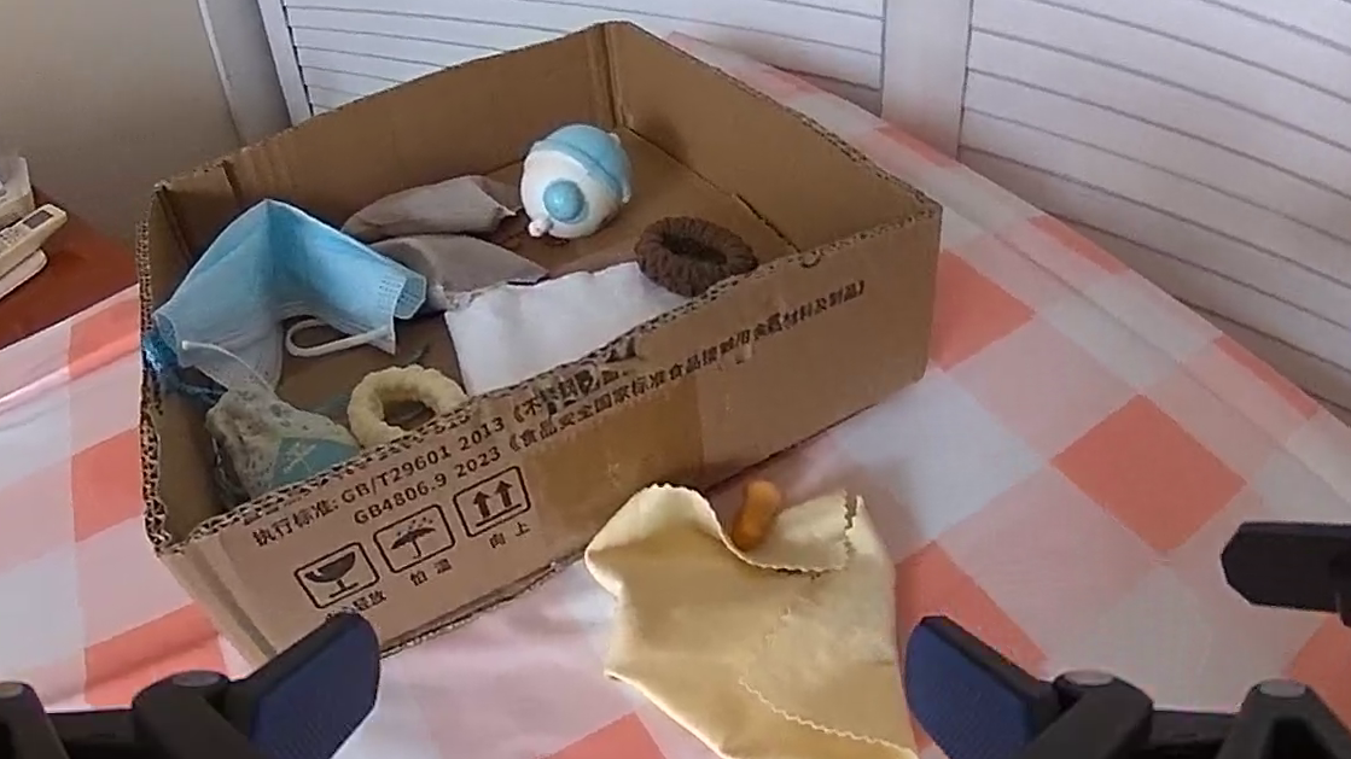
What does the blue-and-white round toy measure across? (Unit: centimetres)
4.6 centimeters.
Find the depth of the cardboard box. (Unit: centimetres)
24.6 centimeters.
